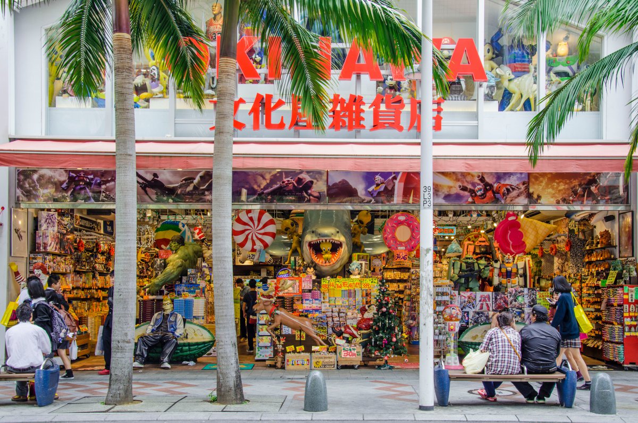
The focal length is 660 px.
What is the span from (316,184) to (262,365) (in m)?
3.94

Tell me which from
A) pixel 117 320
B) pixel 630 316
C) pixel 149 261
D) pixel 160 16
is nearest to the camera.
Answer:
pixel 117 320

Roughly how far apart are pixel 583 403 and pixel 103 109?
11079 mm

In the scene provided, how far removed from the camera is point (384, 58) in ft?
32.8

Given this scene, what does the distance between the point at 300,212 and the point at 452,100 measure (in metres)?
5.32

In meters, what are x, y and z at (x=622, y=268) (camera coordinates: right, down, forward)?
(6.40, 1.20, 13.84)

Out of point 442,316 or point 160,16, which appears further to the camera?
point 442,316

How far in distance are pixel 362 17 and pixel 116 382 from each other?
6.17 meters

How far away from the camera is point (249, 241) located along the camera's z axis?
14.2 metres

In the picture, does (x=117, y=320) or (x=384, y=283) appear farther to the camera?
(x=384, y=283)

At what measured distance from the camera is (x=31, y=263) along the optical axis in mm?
13914

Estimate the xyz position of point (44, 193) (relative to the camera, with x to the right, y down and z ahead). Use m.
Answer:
(-5.68, -0.36, 13.62)

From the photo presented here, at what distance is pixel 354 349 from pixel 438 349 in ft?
6.48

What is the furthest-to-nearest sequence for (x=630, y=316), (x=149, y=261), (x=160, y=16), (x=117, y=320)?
(x=149, y=261) > (x=630, y=316) > (x=160, y=16) > (x=117, y=320)

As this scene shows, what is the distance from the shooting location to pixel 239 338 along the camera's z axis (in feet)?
56.2

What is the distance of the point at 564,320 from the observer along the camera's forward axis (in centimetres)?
1082

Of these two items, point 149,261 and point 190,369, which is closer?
point 190,369

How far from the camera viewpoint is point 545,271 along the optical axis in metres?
18.1

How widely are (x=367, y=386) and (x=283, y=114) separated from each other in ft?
20.3

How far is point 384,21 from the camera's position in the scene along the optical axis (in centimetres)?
935

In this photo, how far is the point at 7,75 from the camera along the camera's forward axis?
13922 mm

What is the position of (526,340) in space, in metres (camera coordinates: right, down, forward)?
(2.99, 1.86, 9.48)

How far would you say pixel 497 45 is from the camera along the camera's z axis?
14680 mm
